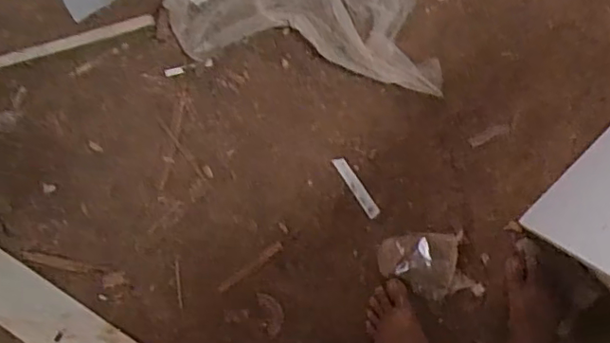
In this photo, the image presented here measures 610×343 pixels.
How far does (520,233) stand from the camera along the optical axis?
3.430 feet

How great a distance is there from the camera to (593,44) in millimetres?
1052

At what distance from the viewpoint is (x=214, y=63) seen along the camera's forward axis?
1.158 m

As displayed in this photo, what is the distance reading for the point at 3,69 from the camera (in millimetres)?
1217

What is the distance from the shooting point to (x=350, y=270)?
3.648ft

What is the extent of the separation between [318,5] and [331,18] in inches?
1.28

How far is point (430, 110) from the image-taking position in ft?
3.551

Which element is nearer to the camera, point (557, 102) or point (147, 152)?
point (557, 102)

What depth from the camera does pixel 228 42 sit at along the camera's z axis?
3.777 ft

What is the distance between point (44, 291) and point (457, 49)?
2.996 feet

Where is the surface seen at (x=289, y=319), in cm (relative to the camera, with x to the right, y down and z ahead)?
(-2.9, 28.2, 114.0)

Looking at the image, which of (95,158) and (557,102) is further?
(95,158)

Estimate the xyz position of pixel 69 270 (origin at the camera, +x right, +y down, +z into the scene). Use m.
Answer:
(-0.448, 0.190, 1.188)

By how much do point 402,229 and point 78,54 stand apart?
2.283ft

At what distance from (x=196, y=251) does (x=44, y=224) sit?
12.09 inches

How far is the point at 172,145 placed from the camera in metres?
1.183

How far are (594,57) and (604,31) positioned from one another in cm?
4.8

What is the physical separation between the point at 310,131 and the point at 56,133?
498 millimetres

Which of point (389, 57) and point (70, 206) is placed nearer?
point (389, 57)

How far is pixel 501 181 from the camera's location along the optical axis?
106.4cm

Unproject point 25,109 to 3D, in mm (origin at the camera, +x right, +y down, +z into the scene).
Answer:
(-541, -120, 1222)
